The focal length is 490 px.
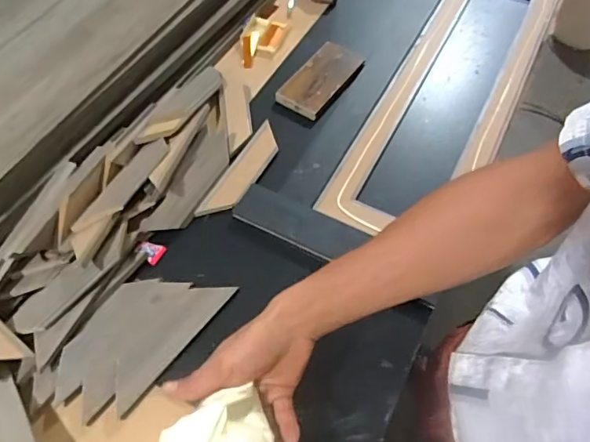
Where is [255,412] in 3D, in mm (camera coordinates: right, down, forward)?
(-34, 167, 424)

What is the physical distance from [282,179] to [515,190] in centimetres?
34.2

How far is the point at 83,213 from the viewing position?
582 mm

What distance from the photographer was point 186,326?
56.0 centimetres

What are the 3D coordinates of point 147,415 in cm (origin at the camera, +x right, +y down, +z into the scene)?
(-15.6, 20.6, 51.6)

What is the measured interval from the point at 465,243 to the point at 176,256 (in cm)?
36.3

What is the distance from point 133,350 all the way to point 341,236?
0.281m

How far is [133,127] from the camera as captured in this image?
2.154ft

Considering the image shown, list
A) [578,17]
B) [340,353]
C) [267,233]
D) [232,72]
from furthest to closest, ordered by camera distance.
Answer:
[578,17]
[232,72]
[267,233]
[340,353]

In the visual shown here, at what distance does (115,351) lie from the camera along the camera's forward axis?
1.766 feet

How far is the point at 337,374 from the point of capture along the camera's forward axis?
541 millimetres

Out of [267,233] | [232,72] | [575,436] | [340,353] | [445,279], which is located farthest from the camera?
[232,72]

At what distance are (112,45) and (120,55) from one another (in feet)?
0.076

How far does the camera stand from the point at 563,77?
1.864 meters

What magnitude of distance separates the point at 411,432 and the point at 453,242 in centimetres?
37.8

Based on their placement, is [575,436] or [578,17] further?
[578,17]

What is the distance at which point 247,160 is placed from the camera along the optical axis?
2.261ft

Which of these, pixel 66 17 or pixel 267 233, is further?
pixel 66 17

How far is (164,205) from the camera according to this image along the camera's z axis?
24.73 inches

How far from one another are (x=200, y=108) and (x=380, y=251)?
41.0 cm

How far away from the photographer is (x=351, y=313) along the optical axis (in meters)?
0.436

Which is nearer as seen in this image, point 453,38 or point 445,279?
point 445,279

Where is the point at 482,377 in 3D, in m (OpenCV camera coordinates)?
(0.154, 0.128, 0.394)
